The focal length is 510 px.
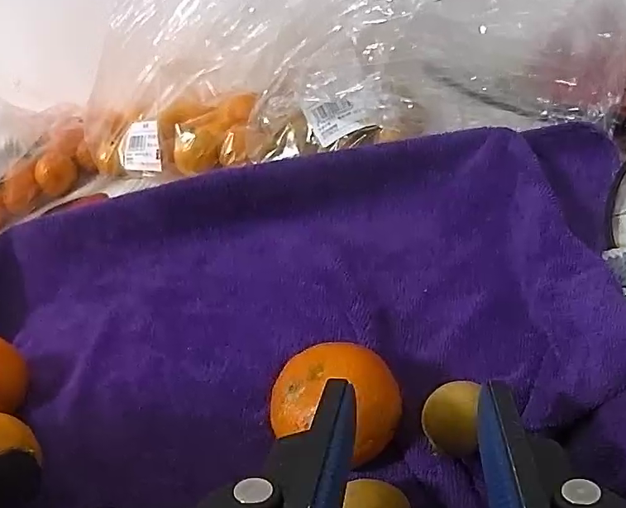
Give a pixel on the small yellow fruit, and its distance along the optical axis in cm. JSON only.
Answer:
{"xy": [449, 419], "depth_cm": 13.9}

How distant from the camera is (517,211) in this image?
19.9 cm

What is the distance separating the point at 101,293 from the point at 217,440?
135 mm

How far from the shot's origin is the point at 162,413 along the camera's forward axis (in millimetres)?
196

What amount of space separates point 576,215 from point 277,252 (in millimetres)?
147

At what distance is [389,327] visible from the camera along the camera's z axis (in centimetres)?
19.6

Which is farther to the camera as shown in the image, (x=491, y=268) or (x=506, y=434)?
(x=491, y=268)

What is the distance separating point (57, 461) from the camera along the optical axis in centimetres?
19.1

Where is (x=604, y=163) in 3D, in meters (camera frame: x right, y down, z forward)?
(0.145, -0.047, 0.223)

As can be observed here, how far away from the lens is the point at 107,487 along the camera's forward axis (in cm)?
17.5

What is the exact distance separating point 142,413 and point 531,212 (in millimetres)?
179

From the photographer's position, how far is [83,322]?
258 millimetres

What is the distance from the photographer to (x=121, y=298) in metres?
0.264

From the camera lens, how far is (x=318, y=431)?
9.8 centimetres

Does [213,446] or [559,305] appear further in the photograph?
[213,446]

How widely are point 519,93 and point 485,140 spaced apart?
0.050 metres

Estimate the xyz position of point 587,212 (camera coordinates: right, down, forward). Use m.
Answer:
(0.129, -0.020, 0.215)

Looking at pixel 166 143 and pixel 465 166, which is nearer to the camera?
pixel 465 166

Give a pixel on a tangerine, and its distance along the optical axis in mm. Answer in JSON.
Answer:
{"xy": [375, 393], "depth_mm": 145}
